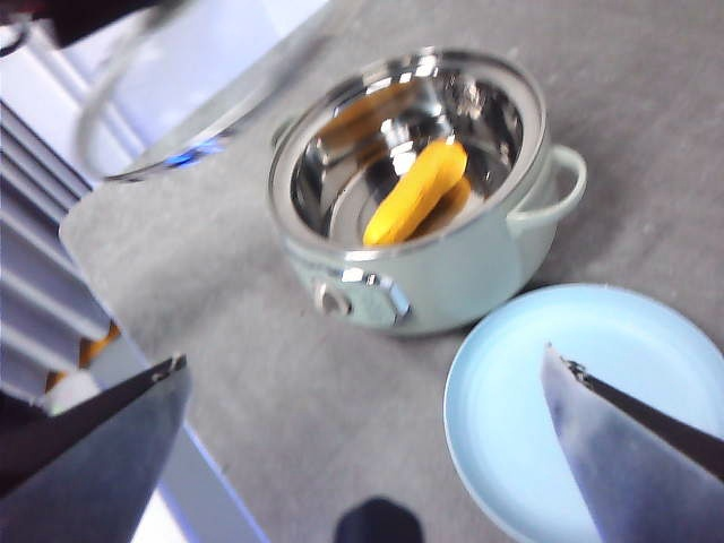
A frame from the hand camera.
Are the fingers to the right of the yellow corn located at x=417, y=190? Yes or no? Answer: No.
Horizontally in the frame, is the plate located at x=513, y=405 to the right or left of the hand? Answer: Right.
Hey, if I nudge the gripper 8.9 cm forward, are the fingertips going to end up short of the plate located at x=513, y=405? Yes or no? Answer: Yes.
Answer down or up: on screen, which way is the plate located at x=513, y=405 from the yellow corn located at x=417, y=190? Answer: Down.
